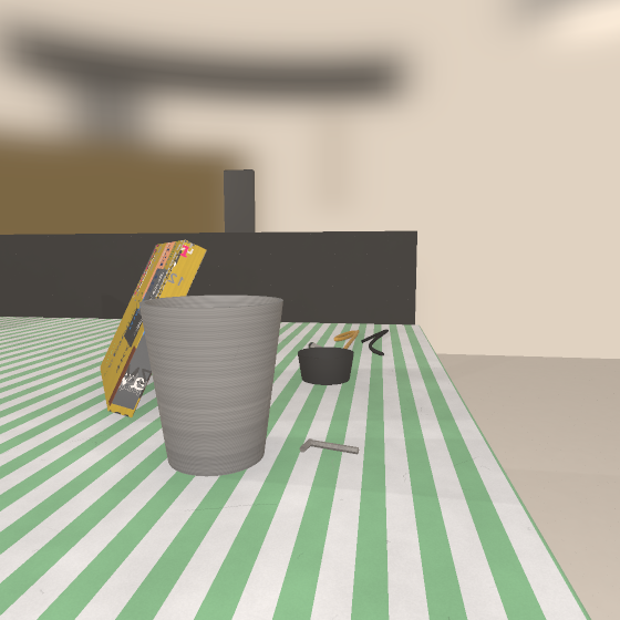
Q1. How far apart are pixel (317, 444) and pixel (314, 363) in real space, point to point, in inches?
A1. 6 inches.

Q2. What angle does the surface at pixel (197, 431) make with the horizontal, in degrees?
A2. 82°.

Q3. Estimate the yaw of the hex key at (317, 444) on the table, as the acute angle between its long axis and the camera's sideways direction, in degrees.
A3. 23°.

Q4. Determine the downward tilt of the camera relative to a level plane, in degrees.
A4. 6°.

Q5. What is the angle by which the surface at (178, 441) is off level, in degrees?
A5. 82°.

